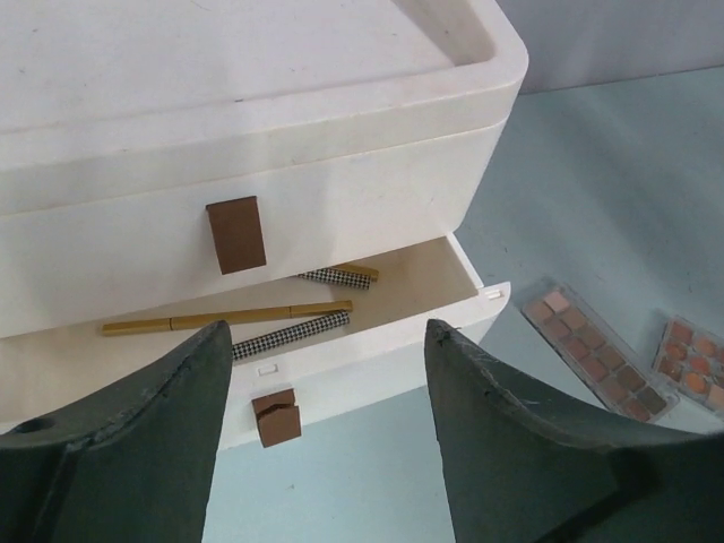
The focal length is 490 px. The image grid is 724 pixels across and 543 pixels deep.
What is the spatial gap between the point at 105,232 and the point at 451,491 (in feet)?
0.538

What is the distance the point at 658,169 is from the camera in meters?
0.574

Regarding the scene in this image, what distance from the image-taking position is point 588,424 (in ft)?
0.235

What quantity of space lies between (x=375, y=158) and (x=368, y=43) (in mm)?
54

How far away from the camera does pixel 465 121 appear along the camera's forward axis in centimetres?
21.9

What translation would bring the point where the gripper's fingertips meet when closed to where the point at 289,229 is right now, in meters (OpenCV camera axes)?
(-0.025, -0.039, 0.083)

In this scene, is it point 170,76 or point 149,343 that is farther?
point 149,343

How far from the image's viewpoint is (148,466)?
0.079 metres

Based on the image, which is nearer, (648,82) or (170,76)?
(170,76)

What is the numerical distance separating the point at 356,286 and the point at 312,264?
0.218 feet

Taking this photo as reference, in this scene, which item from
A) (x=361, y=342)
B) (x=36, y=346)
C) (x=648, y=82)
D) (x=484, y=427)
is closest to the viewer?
(x=484, y=427)

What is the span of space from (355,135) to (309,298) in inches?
5.46

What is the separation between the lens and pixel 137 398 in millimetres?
85

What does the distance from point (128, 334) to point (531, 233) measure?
0.380 meters

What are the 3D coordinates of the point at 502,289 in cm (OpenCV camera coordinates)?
(7.4, 0.9, 26.2)

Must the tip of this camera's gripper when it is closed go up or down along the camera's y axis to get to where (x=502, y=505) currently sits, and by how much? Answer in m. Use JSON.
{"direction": "down", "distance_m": 0.021}

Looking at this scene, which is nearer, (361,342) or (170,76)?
(170,76)

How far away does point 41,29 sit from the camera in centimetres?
19.9

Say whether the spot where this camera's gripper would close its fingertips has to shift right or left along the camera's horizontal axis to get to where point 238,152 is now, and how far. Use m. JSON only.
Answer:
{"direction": "left", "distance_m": 0.038}

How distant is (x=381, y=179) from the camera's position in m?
0.228

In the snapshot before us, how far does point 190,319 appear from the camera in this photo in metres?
0.294

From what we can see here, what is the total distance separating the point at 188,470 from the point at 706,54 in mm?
865

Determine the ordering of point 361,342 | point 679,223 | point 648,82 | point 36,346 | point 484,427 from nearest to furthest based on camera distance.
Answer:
1. point 484,427
2. point 361,342
3. point 36,346
4. point 679,223
5. point 648,82

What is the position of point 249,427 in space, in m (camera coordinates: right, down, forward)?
(-0.060, 0.082, 0.253)

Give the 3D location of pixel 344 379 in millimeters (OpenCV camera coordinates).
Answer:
(-9, 55, 247)

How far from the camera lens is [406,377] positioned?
0.926ft

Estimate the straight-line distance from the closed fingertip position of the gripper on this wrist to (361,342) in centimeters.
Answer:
8.7
